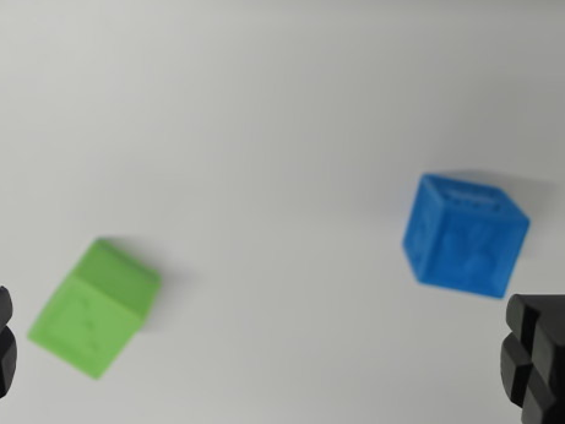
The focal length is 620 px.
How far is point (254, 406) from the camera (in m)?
0.469
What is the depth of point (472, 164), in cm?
41.3
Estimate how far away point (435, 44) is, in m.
0.391
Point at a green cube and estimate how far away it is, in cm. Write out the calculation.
Location: (103, 302)
Endpoints: (61, 285), (134, 331)
Size in the image = sqrt((134 - 61)**2 + (331 - 285)**2) = 86 px
Actual size ~ 5.4 cm
Depth = focal length * actual size / size in the image = 620 * 5.4 / 86 = 38.9 cm
